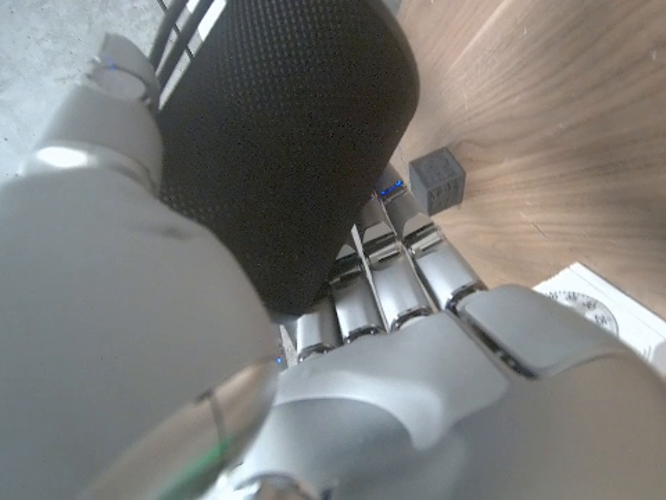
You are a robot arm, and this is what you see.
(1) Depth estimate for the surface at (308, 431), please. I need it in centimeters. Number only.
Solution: 6.0
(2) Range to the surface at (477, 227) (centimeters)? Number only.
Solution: 41.6
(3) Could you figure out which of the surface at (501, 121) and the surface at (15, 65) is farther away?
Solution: surface at (15, 65)
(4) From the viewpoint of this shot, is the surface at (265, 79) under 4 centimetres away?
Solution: no
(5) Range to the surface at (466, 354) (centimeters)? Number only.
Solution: 6.1
